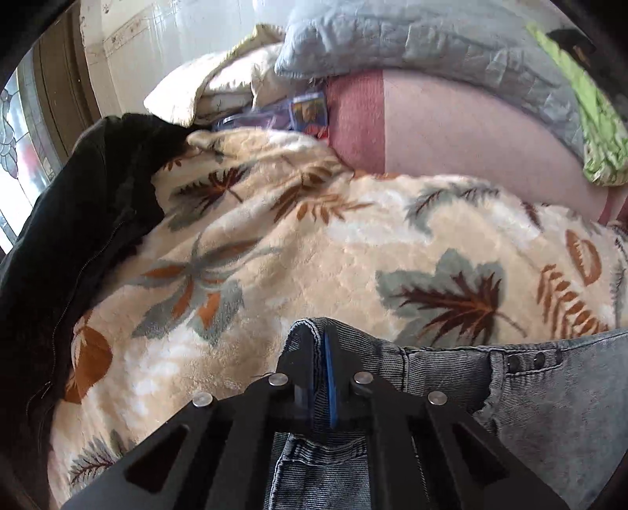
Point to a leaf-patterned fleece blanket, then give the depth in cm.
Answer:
[314, 255], 23.2 cm

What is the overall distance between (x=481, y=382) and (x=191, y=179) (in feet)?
1.38

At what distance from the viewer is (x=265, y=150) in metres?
0.33

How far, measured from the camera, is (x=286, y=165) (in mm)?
315

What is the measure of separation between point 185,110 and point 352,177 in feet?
1.06

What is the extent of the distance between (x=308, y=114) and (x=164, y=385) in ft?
1.33

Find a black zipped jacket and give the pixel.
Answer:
[78, 215]

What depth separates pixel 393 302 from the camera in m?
0.19

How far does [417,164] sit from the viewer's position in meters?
0.34

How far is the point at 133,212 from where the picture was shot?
0.26 meters

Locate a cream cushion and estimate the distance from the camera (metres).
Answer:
(204, 90), 0.299 metres

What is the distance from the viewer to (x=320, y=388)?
0.325 ft

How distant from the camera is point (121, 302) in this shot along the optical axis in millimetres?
175

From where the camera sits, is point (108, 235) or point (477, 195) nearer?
point (108, 235)

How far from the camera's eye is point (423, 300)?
0.629ft

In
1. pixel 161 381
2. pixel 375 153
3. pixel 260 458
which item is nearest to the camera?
pixel 260 458

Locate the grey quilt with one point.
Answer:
(412, 39)

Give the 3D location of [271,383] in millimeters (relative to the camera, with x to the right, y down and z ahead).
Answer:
(-14, 39, 75)

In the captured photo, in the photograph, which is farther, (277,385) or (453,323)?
(453,323)

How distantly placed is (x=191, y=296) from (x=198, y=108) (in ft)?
1.16

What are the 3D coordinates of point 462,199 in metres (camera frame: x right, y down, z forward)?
(0.205, -0.096, 0.276)
